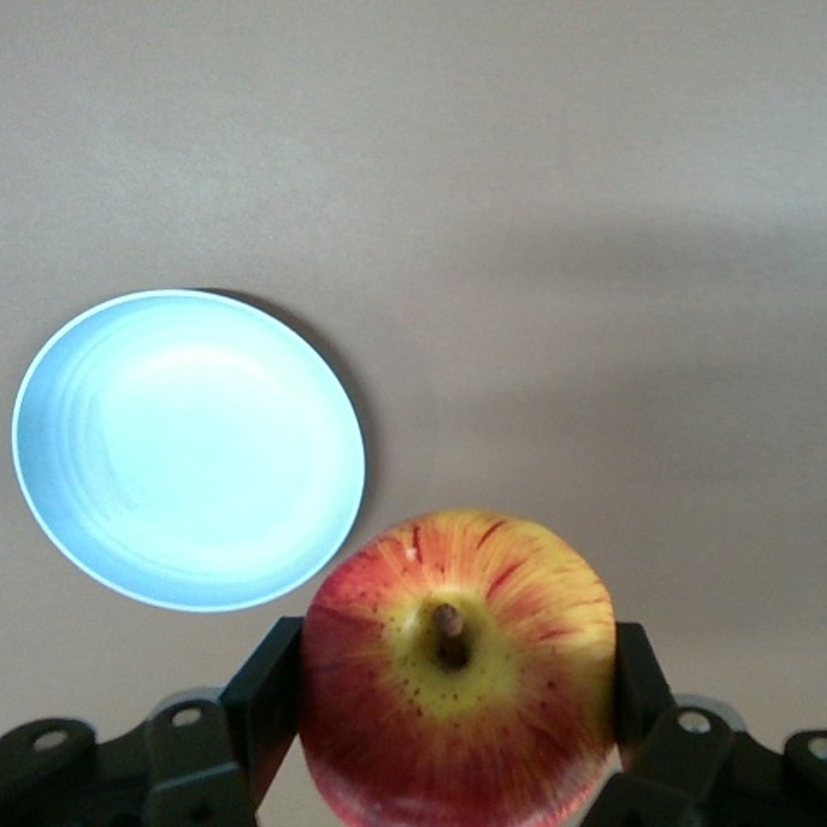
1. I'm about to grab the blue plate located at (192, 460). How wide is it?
~0.198 m
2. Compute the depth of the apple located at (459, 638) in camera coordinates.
~0.129 m
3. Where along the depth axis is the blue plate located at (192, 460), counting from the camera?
~0.409 m
